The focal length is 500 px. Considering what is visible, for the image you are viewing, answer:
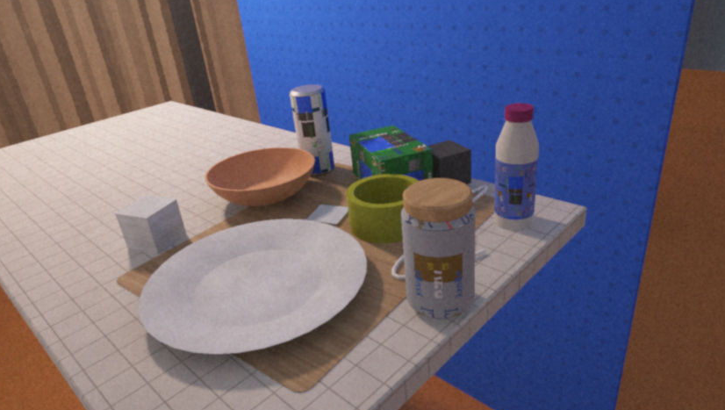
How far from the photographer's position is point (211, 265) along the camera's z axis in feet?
1.87

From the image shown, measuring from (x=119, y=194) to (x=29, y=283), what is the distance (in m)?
0.24

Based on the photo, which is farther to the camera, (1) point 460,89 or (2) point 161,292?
(1) point 460,89

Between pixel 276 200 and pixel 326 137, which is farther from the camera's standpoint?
pixel 326 137

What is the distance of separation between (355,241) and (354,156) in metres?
0.22

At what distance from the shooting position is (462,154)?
2.245 ft

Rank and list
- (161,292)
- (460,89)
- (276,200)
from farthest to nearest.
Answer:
(460,89)
(276,200)
(161,292)

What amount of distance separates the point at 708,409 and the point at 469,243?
125.4cm

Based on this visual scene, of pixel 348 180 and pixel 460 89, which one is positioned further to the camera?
pixel 460 89

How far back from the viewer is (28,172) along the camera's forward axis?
36.78 inches

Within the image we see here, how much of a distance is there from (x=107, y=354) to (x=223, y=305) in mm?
111

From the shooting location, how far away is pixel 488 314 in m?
0.49

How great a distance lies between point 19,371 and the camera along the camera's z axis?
1634 mm

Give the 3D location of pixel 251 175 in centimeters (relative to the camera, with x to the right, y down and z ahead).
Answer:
(-17.4, -4.7, 78.0)

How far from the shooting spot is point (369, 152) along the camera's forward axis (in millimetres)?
684

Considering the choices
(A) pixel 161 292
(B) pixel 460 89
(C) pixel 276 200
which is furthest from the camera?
(B) pixel 460 89

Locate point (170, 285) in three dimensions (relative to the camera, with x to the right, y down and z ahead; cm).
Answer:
(-20.4, 8.6, 53.0)

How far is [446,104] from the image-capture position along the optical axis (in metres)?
1.05

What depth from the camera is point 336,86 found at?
126.4cm

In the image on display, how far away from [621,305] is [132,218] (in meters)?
0.86

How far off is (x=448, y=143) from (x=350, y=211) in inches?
8.06

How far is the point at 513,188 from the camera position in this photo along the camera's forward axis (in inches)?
22.20

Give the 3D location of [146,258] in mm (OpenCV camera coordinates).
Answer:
(-265, 66, 611)
